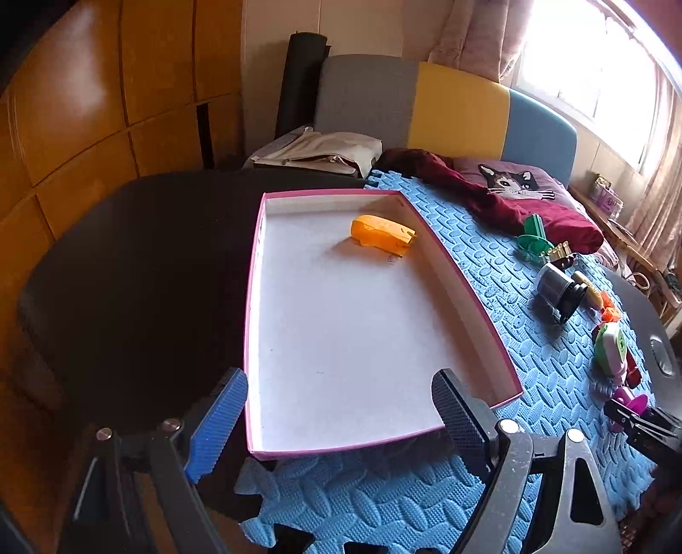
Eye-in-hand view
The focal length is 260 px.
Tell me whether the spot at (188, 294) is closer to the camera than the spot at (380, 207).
yes
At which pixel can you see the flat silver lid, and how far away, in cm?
I'd need a view that shows the flat silver lid, and this one doesn't.
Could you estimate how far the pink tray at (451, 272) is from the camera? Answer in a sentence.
By my estimate, the pink tray at (451, 272) is 24.1 cm from the camera.
